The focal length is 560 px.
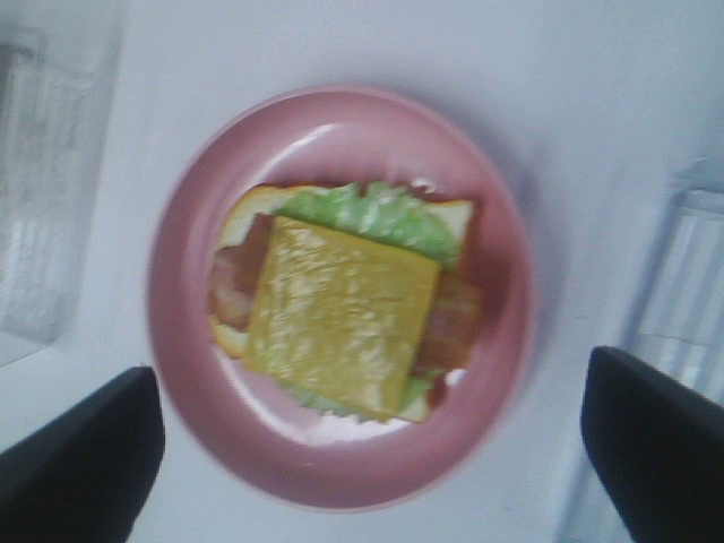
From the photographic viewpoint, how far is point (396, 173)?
0.282 m

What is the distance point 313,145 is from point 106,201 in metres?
0.147

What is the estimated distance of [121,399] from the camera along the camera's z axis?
10.3 cm

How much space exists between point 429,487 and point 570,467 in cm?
7.0

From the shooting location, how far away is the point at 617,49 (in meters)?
0.253

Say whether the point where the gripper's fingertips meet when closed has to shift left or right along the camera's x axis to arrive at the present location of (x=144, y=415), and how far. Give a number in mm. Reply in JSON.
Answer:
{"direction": "left", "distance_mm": 43}

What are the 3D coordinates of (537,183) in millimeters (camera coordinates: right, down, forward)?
(83, -32, 267)

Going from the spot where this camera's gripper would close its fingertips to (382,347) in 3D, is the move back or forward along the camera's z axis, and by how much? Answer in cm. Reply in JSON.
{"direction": "forward", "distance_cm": 14.3}

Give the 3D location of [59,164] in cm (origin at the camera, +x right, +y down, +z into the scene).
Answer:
(-19.1, -5.5, 36.0)

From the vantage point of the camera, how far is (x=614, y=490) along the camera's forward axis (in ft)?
0.358

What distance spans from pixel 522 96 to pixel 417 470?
0.616ft

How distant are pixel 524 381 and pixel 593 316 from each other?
1.78 inches

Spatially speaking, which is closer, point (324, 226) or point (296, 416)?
point (324, 226)

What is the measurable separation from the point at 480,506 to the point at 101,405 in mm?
239

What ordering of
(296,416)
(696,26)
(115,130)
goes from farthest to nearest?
(115,130) → (296,416) → (696,26)

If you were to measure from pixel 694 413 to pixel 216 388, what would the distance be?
0.263 m

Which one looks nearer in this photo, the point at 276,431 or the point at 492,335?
the point at 492,335

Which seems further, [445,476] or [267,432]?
[267,432]

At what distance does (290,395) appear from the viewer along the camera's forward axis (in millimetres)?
307

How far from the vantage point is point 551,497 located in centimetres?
27.7

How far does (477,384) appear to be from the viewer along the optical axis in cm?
28.1

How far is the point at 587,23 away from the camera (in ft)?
0.840

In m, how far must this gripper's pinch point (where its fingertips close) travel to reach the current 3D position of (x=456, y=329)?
0.142

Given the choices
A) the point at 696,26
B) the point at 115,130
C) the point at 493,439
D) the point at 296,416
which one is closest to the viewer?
the point at 696,26

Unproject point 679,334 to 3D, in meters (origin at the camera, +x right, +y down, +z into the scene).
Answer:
(0.141, 0.037, 0.254)

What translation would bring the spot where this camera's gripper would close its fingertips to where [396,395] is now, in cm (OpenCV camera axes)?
(1.6, 3.6, 14.4)

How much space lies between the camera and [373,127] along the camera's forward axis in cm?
27.8
